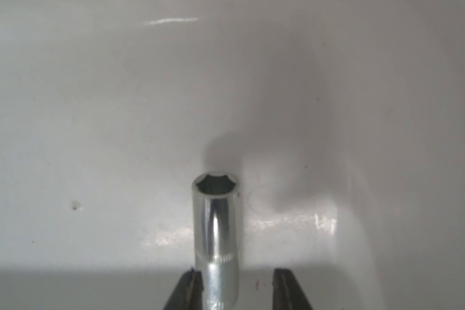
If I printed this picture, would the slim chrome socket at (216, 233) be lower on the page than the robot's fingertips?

No.

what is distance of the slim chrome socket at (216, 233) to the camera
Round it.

Approximately 4 inches.

